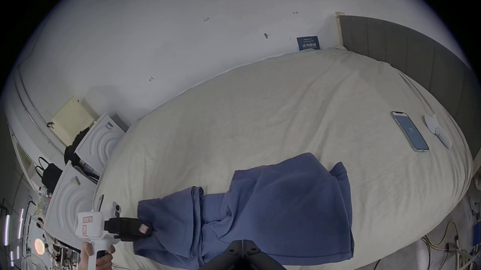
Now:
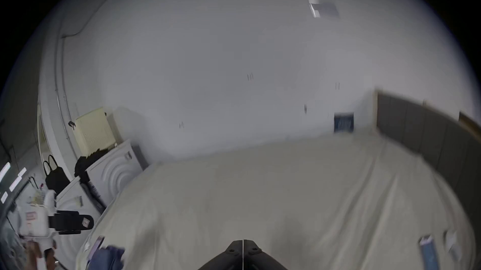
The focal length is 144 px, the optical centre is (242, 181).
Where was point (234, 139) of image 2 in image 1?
[202, 76]
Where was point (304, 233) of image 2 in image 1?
[264, 112]
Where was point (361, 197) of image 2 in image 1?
[319, 85]
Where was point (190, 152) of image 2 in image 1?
[165, 100]
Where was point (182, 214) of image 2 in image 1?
[162, 138]
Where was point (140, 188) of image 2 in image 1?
[125, 143]
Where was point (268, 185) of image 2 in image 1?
[232, 93]
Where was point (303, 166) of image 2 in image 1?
[265, 76]
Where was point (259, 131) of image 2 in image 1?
[225, 62]
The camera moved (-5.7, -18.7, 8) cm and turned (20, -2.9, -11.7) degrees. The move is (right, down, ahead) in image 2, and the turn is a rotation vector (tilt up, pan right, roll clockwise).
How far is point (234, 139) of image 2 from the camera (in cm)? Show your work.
In image 1: (202, 76)
Lens distortion: too large to triangulate
Depth: about 109.9 cm
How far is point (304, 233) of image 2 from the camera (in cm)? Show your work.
In image 1: (264, 112)
Lens distortion: too large to triangulate
Depth: about 36.2 cm
